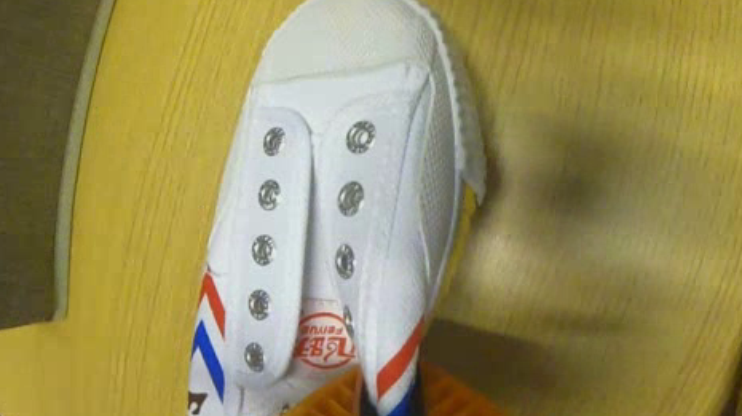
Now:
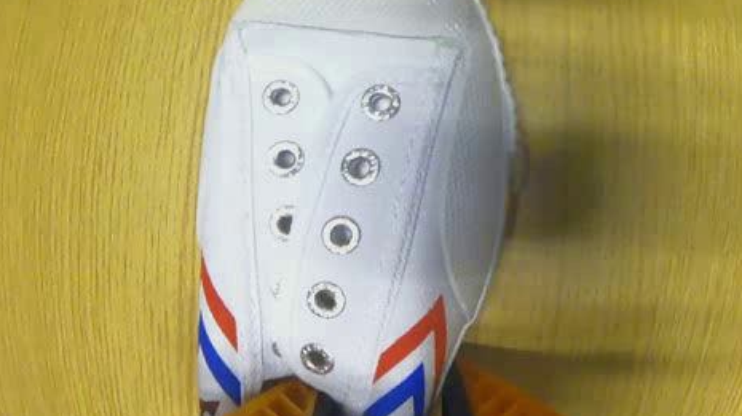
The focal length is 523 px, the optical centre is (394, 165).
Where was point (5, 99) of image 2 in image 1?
hidden
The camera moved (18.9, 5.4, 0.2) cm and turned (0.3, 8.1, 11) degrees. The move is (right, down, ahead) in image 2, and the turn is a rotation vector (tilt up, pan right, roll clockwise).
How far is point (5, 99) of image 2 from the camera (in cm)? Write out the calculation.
Same point in image 1: hidden, so can't triangulate
Depth by eye ≈ 20.6 cm
